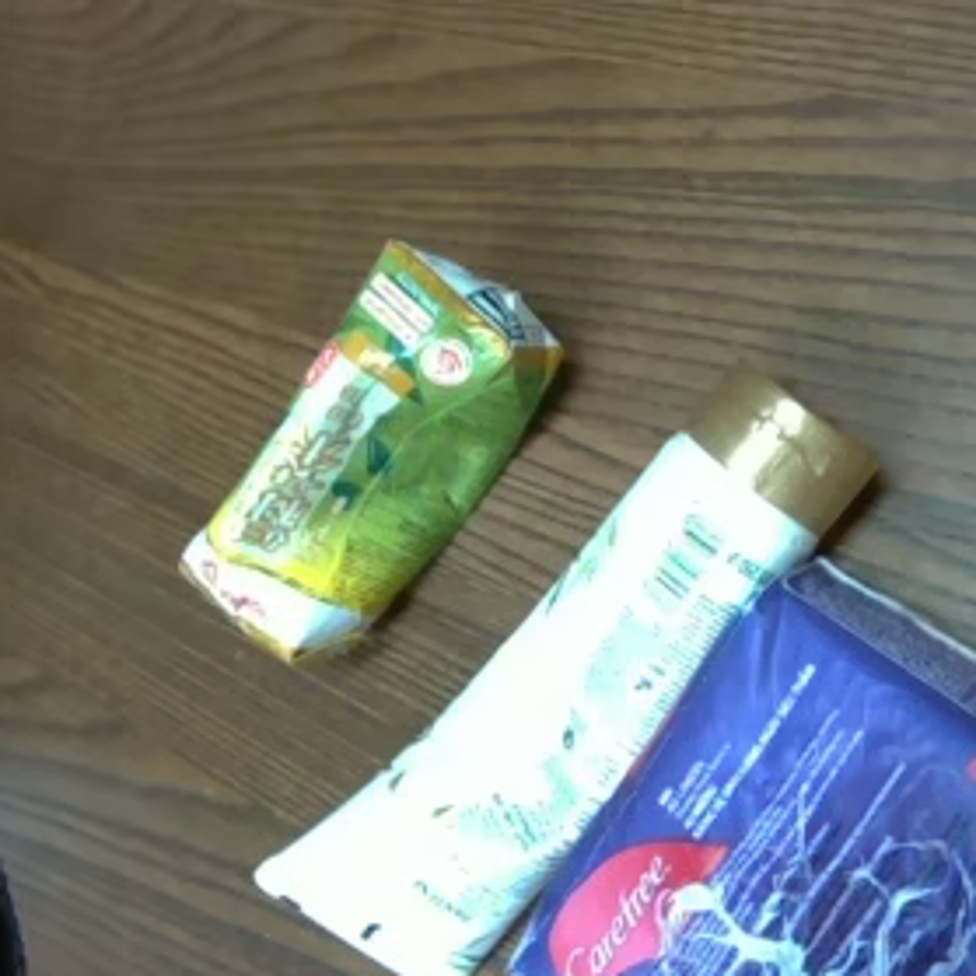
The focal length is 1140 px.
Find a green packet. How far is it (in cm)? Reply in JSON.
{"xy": [379, 463], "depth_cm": 35.7}
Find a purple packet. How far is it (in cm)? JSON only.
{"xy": [816, 946], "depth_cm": 24.9}
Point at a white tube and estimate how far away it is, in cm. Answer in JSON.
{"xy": [418, 869], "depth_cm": 31.7}
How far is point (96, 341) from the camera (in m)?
0.479
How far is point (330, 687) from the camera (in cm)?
39.6
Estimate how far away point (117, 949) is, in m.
0.420
